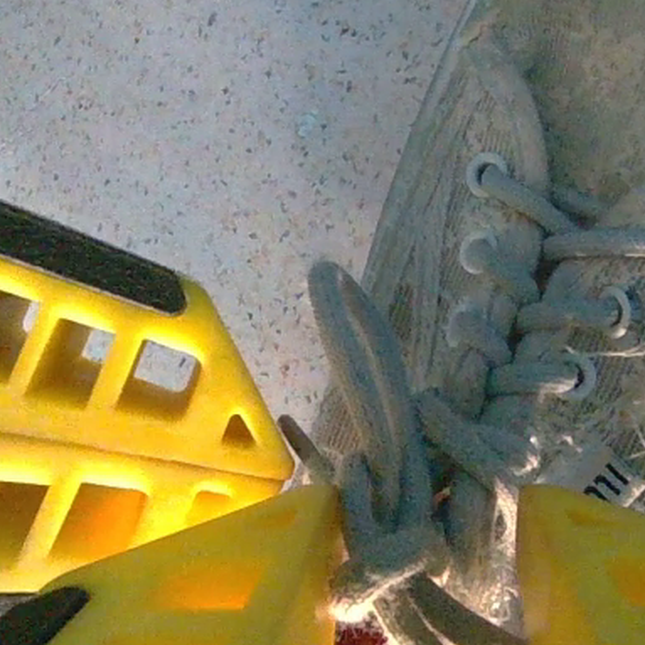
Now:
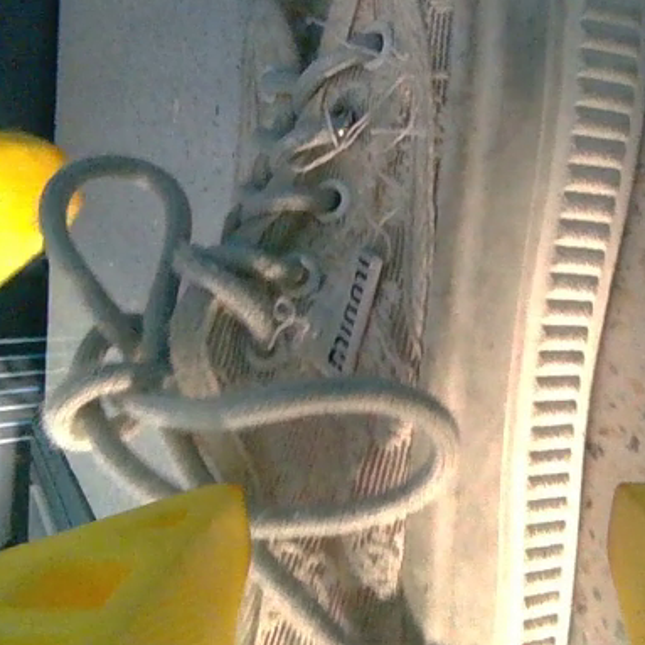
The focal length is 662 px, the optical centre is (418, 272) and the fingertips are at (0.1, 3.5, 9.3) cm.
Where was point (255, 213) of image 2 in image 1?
[515, 387]
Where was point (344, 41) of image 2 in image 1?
out of view
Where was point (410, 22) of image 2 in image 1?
out of view
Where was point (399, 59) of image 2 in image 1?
out of view
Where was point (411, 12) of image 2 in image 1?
out of view
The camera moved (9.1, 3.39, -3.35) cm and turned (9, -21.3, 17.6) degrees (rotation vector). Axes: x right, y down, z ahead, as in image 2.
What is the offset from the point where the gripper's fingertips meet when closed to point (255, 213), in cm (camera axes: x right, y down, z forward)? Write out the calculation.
Match in image 1: (515, 387)
Lens distortion: small
With the camera's turn undone = (515, 387) rotated by (-9, 21.3, -17.6) degrees = (858, 439)
Parallax in x = 858 - 255 = 603 px
Pixels from centre = 858 - 418 = 440 px
Depth = (focal length * move right - pixels from centre * move ahead) / parallax = (662 * 9.1 - 440 * (-3.35)) / 603 = (6024.2 - (-1474)) / 603 = 7498.2 / 603 = 12.4 cm
Right of the camera = (x - centre x) * depth / focal length = (255 - 418) * 12.4 / 662 = -3.1 cm
Down from the camera = (y - centre y) * depth / focal length = (213 - 272) * 12.4 / 662 = -1.1 cm
From the fingertips = (right, down, depth) - fingertips = (-3.1, -1.1, 12.4) - (0.1, 3.5, 9.3) = (-3.2, -4.6, 3.1) cm
Between the fingers? no
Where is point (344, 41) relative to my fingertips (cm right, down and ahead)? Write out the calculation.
Match in image 1: out of view, so can't triangulate
Depth: about 12.4 cm
Right of the camera = (x - centre x) * depth / focal length = (344 - 418) * 12.4 / 662 = -1.4 cm
Down from the camera = (y - centre y) * depth / focal length = (41 - 272) * 12.4 / 662 = -4.3 cm
From the fingertips = (right, down, depth) - fingertips = (-1.4, -4.3, 12.4) - (0.1, 3.5, 9.3) = (-1.5, -7.8, 3.1) cm
Between the fingers? no
